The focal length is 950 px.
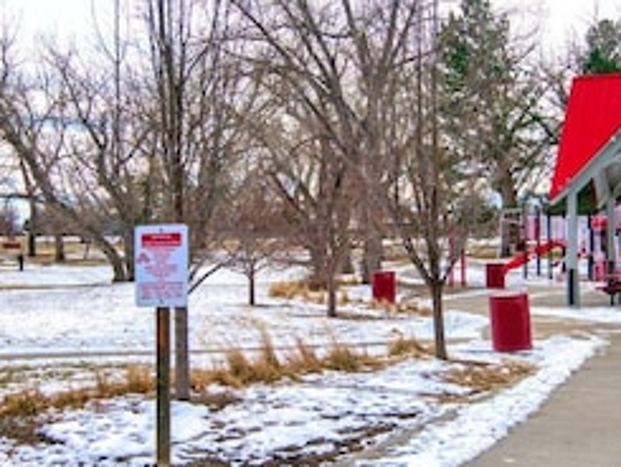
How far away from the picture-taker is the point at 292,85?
24071 millimetres

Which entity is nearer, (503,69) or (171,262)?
(171,262)

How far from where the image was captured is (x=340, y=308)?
2429 cm

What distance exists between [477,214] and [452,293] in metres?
14.7

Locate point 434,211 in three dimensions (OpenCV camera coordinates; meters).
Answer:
(1.63, -0.28, 12.38)

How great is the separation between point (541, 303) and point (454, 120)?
5247 millimetres

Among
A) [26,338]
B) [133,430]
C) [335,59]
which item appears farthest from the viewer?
[335,59]

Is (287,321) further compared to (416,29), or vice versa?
(287,321)

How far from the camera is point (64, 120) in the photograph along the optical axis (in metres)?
37.0

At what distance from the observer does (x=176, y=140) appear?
821 cm

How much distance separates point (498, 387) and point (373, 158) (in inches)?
163

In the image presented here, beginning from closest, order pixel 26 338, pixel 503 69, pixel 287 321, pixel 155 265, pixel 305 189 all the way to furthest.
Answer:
pixel 155 265 < pixel 26 338 < pixel 287 321 < pixel 305 189 < pixel 503 69

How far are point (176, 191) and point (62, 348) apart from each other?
8.67m

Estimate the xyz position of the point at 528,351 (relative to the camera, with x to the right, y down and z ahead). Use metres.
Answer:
(3.27, 1.77, 14.05)

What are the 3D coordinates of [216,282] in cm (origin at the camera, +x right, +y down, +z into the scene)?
(-380, 202, 3844)

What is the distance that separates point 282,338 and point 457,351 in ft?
11.3

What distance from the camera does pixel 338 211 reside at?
2877 cm

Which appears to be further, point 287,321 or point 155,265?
point 287,321

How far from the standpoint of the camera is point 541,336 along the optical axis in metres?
16.7

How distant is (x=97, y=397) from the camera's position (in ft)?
32.6

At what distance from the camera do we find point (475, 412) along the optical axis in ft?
29.7

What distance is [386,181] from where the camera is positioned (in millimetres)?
13347

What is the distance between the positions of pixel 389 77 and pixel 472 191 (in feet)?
7.24
